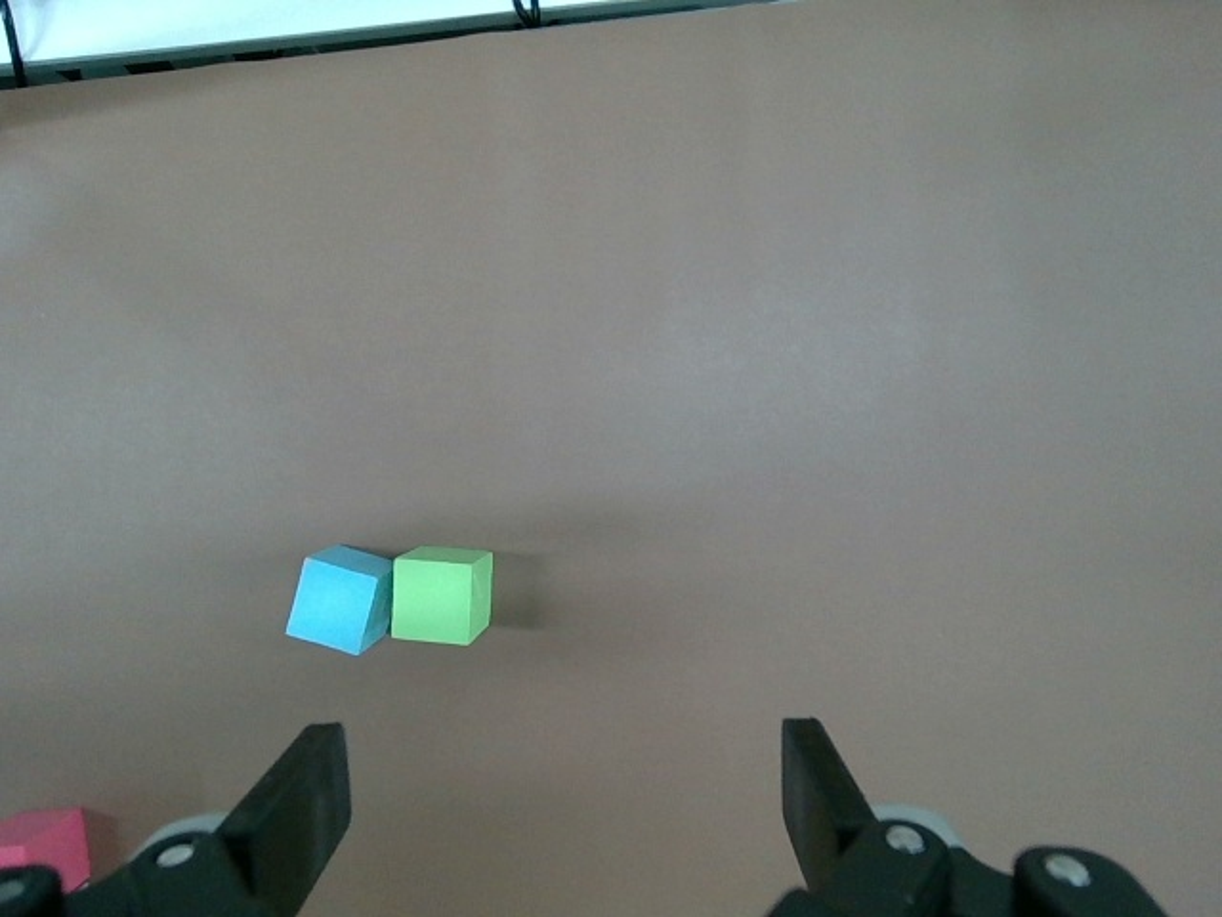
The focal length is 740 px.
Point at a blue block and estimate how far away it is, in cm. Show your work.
Pixel: (340, 606)
Edge pixels: (299, 587), (389, 611)
Size in pixels = √((389 − 299)² + (611 − 587)²) = 93 px
Actual size ≈ 6.8 cm
Distance = focal length × actual size ÷ size in pixels = 740 × 6.8 ÷ 93 = 54.1 cm
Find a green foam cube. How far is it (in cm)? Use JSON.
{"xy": [443, 583], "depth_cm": 53.7}
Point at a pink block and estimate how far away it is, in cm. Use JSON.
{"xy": [48, 835], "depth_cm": 59.7}
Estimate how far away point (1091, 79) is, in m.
0.557
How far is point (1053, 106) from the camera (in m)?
0.560
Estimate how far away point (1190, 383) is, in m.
0.562
